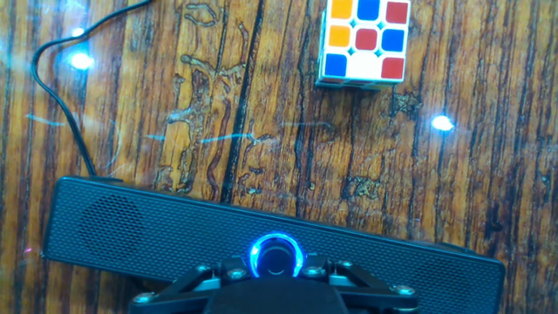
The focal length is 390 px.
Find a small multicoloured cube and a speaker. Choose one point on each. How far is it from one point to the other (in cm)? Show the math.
Small multicoloured cube: pixel (364, 24), depth ≈ 26.5 cm
Speaker: pixel (131, 230), depth ≈ 27.2 cm
Gap in the image plane ≈ 21.2 cm
Depth gap = 27.2 − 26.5 = 0.7 cm
Total distance = √(gap in the image plane² + depth gap²) = √(21.2² + 0.7²) = 21.2 cm
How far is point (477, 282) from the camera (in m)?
0.277
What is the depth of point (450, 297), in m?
0.277
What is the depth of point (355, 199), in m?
0.330
